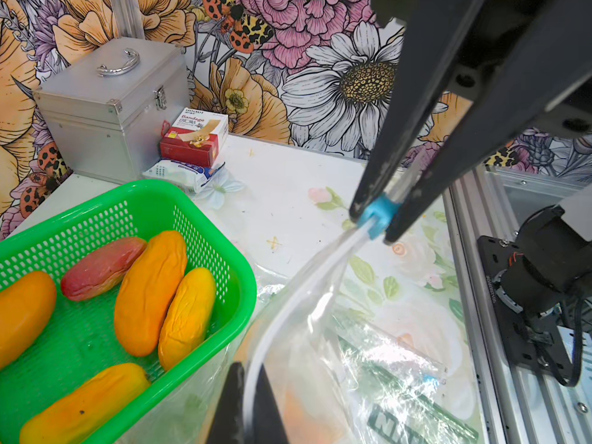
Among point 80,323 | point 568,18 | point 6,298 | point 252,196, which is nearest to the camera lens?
point 568,18

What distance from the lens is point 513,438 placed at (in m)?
0.395

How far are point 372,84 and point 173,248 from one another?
497 millimetres

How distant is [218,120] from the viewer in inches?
25.36

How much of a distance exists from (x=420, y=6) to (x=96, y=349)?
1.459ft

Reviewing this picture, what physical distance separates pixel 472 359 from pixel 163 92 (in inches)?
24.83

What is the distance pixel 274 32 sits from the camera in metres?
0.598

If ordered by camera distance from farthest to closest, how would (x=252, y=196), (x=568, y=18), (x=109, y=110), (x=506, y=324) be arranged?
1. (x=252, y=196)
2. (x=506, y=324)
3. (x=109, y=110)
4. (x=568, y=18)

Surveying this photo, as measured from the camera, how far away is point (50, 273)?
37.4 cm

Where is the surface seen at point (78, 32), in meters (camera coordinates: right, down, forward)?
(-0.404, -0.330, 0.502)

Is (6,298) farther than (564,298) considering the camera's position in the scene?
No

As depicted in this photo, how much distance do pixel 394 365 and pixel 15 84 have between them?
664 millimetres

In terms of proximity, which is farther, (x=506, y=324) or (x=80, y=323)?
(x=506, y=324)

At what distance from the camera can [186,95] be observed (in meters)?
0.651

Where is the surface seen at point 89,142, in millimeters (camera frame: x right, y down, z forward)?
(-362, -130, 485)

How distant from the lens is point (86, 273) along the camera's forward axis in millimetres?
373

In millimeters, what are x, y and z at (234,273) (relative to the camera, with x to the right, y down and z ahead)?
(-76, 58, 364)

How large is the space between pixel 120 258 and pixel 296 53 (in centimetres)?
49.4

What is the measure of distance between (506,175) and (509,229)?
0.182 m

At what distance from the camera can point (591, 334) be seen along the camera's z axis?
497mm

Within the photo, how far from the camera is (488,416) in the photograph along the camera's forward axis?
40.4 cm

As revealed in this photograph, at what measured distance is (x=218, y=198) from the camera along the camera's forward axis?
558 mm

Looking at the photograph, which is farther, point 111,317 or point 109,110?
point 109,110
